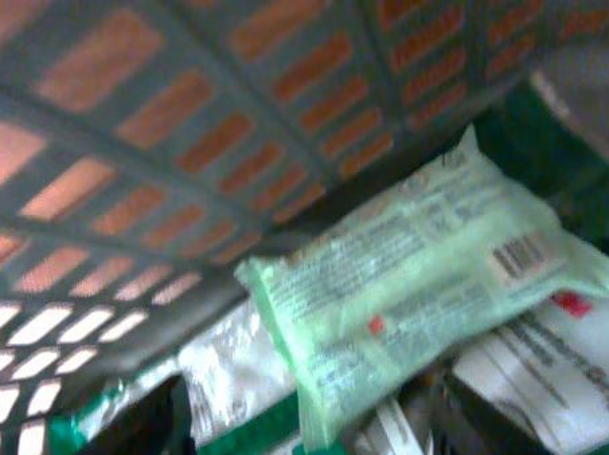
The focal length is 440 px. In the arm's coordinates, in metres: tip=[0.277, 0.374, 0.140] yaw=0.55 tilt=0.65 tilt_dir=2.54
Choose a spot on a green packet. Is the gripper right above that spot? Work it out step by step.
Green packet: at (453, 253)
Where the gripper would land: (365, 357)
Offset right in the image ≈ 0.031 m
Offset up in the image ≈ 0.039 m
Image right, in the arm's axes = (cos(yaw), sin(yaw)) = (cos(0.55), sin(0.55)) = (0.853, 0.523)
Image up, in the arm's axes = (-sin(yaw), cos(yaw)) = (-0.523, 0.853)
Move = offset right × image right + offset up × image up = 0.031 × (0.853, 0.523) + 0.039 × (-0.523, 0.853) = (0.006, 0.049) m
New position = tip + move = (0.277, 0.374) + (0.006, 0.049) = (0.283, 0.423) m
Length of the move = √(0.006² + 0.049²) = 0.049 m
Lined up (within 0.02 m)? 0.049 ≥ 0.02, so no
